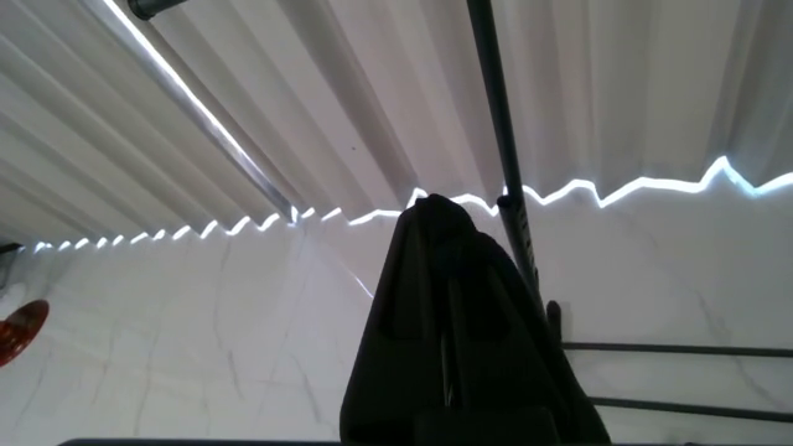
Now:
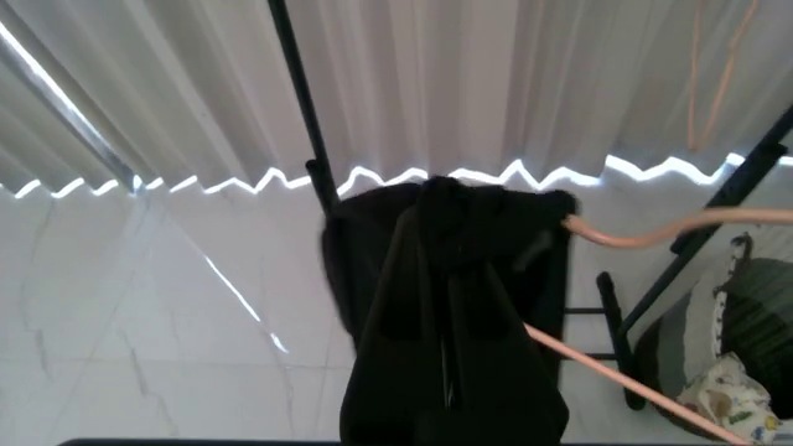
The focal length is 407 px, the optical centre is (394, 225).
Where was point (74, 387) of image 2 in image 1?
[260, 409]
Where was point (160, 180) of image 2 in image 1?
[312, 209]
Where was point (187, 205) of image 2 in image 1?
[337, 233]
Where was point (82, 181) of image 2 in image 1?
[249, 219]
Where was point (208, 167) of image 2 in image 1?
[356, 193]
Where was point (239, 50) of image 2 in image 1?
[385, 74]
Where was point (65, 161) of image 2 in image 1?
[235, 202]
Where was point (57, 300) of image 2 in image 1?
[239, 326]
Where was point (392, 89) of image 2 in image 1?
[553, 90]
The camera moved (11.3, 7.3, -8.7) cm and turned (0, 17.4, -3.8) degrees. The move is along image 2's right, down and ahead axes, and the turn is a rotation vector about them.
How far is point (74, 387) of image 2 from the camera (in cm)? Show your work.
Match in image 1: (260, 409)
Lens distortion: small
With the camera's turn undone = (260, 409) rotated by (0, -17.4, 3.8) degrees = (87, 426)
Disparity in y = 426 - 387 = 39 px
Pixels from centre = 426 - 225 = 201 px
Depth = (focal length · move down - pixels from centre · move ahead) / disparity = (407 · 7.3 - 201 · (-8.7)) / 39 = (2971.1 - (-1748.7)) / 39 = 4719.8 / 39 = 121.0 cm
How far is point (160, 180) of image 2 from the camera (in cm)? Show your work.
Match in image 1: (312, 209)
Lens distortion: small
With the camera's turn undone = (312, 209) rotated by (0, -17.4, 3.8) degrees = (172, 197)
Disparity in y = 197 - 180 = 17 px
Pixels from centre = 197 - 225 = -28 px
Depth = (focal length · move down - pixels from centre · move ahead) / disparity = (407 · 7.3 - (-28) · (-8.7)) / 17 = (2971.1 - 243.6) / 17 = 2727.5 / 17 = 160.4 cm
